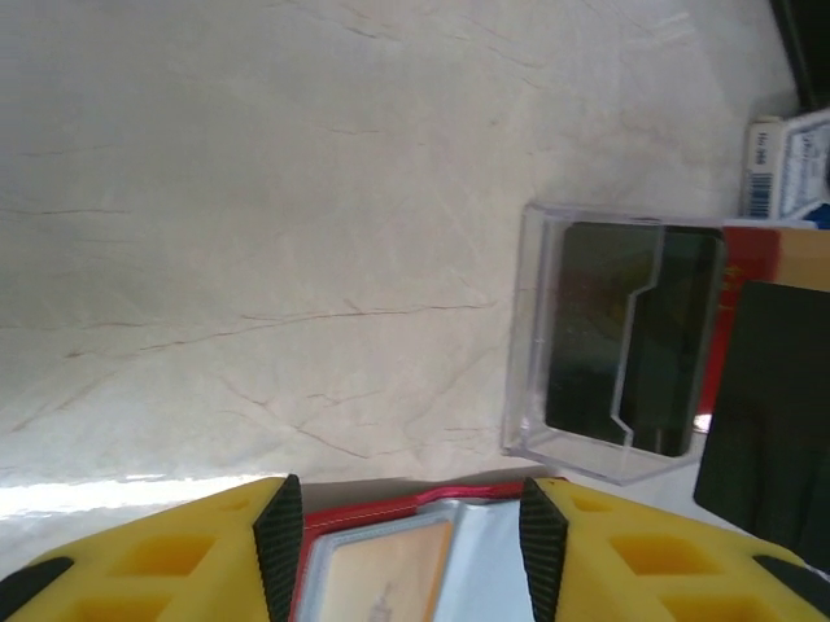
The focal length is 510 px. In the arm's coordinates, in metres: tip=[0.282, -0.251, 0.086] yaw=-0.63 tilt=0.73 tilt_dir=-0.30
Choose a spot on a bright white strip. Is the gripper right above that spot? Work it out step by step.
Bright white strip: at (118, 495)
Where the gripper would land: (253, 396)
Gap right in the image ≈ -0.036 m
Gap up in the image ≈ -0.017 m
Image right, in the arm's axes = (cos(yaw), sin(yaw)) = (cos(-0.63), sin(-0.63)) = (0.808, -0.589)
Image up, in the arm's axes = (-sin(yaw), cos(yaw)) = (0.589, 0.808)
Move = gap right × image right + gap up × image up = -0.036 × (0.808, -0.589) + (-0.017) × (0.589, 0.808) = (-0.039, 0.007) m
New position = tip + move = (0.282, -0.251) + (-0.039, 0.007) = (0.243, -0.244) m
Length of the move = √((-0.039)² + 0.007²) = 0.040 m
Lined up (within 0.02 m)? 0.040 ≥ 0.02, so no
